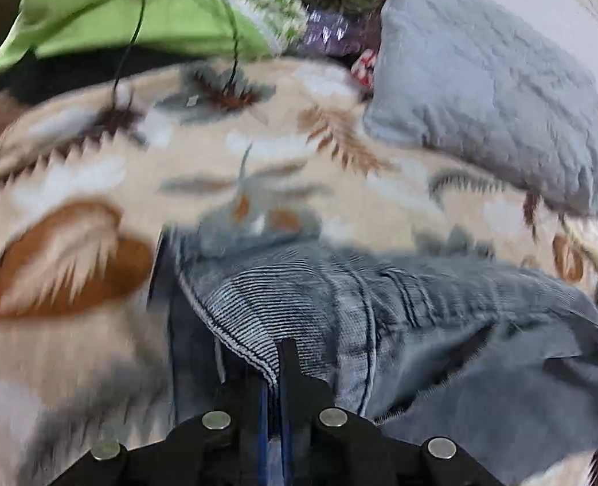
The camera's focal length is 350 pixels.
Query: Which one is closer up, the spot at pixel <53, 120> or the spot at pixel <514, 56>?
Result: the spot at pixel <53, 120>
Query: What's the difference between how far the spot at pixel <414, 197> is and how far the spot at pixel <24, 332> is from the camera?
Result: 261mm
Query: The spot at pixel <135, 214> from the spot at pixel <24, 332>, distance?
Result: 140mm
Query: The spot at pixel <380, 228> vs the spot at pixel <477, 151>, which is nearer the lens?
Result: the spot at pixel <380, 228>
